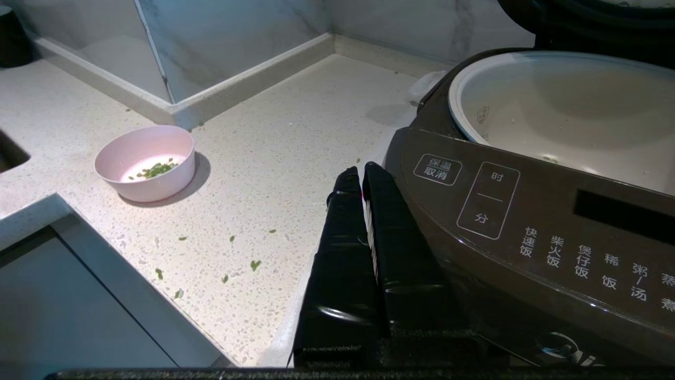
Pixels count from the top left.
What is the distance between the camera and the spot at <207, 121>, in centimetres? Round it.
approximately 56 cm
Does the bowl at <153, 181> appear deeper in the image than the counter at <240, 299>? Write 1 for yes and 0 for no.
1
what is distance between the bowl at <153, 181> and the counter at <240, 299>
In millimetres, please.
approximately 181 mm
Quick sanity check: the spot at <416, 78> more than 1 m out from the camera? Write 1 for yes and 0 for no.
0
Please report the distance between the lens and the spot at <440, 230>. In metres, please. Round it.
approximately 0.15 m
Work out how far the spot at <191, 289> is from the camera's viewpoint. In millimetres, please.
approximately 341 mm
